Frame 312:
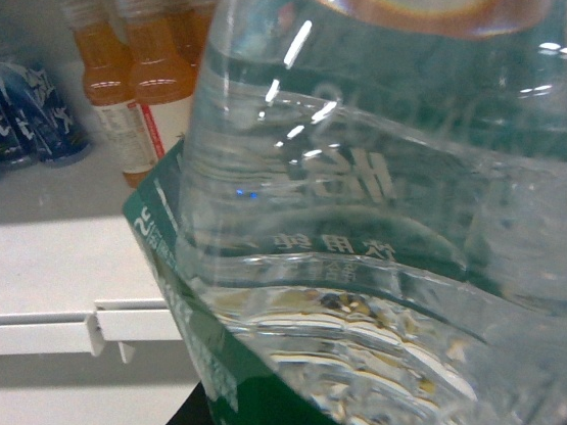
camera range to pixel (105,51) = 17 in
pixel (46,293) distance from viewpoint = 14 in
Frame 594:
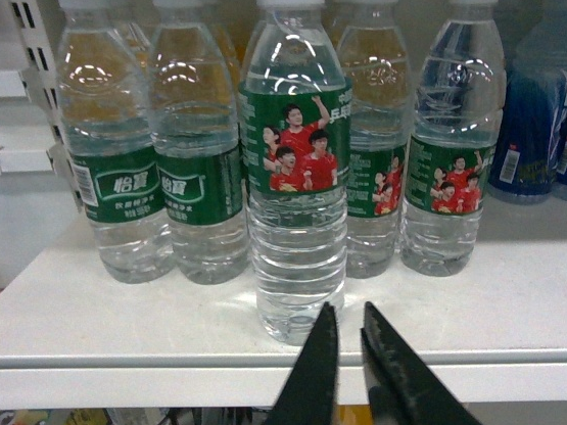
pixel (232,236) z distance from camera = 13 in
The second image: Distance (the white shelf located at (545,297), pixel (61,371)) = 14 in
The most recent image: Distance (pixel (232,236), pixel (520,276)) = 10 in
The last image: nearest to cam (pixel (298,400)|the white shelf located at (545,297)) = Pixel (298,400)
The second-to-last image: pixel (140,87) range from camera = 15 in
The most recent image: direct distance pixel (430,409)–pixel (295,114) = 6 in
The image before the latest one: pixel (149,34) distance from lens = 15 in
